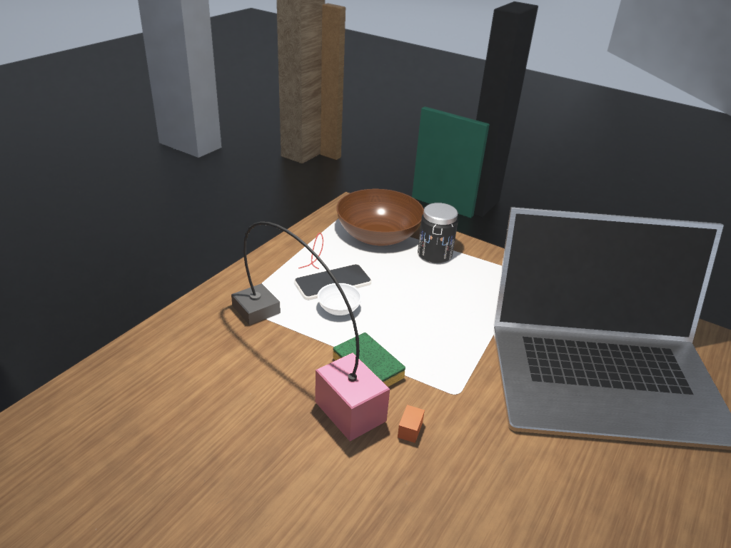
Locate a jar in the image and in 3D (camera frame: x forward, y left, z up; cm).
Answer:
[437,232], at (125.6, -14.8, 8.4)

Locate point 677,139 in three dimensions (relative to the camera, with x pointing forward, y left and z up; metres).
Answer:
(4.277, -2.164, 0.934)

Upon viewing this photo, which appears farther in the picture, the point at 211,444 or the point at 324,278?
the point at 324,278

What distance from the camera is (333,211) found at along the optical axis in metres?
1.467

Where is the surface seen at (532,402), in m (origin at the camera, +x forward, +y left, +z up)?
(0.974, -0.265, -0.204)

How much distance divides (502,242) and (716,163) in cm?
192.5

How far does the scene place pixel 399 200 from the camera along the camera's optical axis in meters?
1.424

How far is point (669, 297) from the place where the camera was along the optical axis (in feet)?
3.583

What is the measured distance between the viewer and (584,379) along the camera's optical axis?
3.355 ft

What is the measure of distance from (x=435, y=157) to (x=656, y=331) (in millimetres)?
2169

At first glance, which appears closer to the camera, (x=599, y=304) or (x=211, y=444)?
(x=211, y=444)

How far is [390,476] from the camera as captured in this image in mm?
863

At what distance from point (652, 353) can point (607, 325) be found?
0.087 meters

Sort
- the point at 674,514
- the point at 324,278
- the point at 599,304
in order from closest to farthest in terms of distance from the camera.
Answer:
1. the point at 674,514
2. the point at 599,304
3. the point at 324,278

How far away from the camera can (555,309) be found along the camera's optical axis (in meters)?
1.110

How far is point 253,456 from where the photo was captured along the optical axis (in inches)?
34.59

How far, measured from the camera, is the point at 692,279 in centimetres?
108.0

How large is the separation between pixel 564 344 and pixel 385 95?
12.851ft
